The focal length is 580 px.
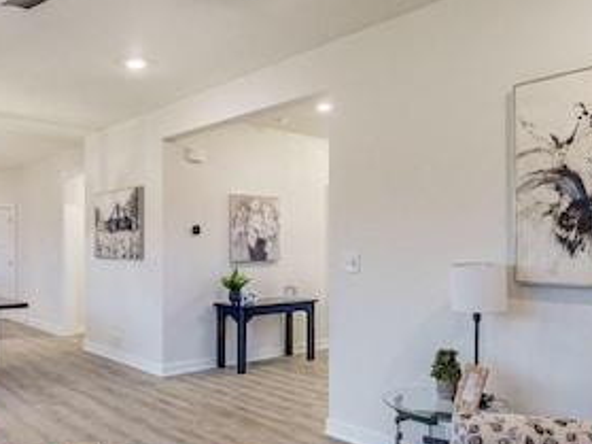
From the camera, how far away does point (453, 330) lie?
3.31 metres

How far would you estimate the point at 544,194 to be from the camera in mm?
2931

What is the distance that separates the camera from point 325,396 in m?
4.94

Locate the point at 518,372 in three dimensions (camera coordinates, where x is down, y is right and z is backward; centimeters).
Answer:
(77, 111, -304)

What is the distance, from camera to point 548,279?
2.91m

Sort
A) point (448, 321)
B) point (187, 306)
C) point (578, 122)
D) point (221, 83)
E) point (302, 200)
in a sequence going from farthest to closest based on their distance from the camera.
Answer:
point (302, 200) > point (187, 306) > point (221, 83) > point (448, 321) > point (578, 122)

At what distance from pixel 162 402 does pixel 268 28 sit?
297cm

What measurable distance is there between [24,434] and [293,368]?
9.31 feet

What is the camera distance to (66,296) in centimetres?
807

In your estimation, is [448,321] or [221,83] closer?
[448,321]

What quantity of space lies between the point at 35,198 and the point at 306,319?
503cm

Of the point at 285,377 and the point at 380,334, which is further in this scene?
the point at 285,377

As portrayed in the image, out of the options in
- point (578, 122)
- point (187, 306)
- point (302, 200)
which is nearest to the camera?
point (578, 122)

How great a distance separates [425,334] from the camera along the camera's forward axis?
3439mm

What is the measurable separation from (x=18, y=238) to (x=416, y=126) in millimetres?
7987

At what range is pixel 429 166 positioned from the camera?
3453 millimetres

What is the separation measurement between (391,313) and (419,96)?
4.26ft

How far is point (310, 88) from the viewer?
4172 millimetres

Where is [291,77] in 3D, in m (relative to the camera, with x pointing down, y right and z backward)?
(-1.05, -0.05, -4.33)

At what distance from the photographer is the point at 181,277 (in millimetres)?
5749

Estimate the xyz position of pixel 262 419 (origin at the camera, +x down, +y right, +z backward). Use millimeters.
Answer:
(1459, -264, -4236)

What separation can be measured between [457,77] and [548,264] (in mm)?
1134

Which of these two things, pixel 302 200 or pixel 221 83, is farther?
pixel 302 200
